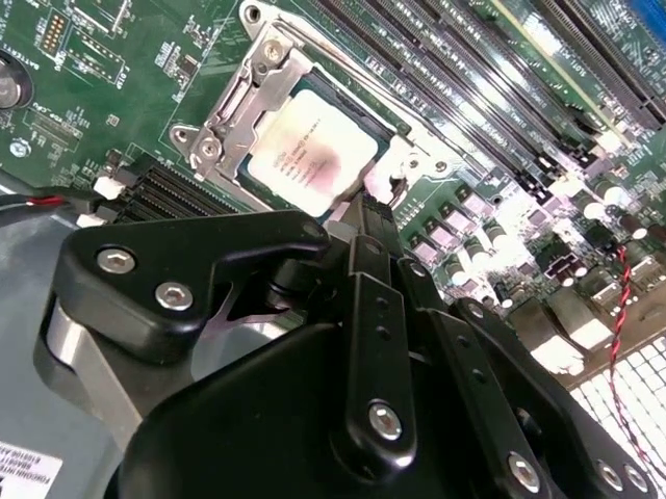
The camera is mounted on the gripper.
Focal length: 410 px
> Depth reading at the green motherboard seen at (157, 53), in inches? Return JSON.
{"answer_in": 6.0}
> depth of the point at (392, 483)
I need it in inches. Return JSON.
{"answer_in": 2.5}
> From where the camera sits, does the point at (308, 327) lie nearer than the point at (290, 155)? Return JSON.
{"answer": true}
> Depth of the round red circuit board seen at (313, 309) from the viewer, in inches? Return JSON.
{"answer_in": null}
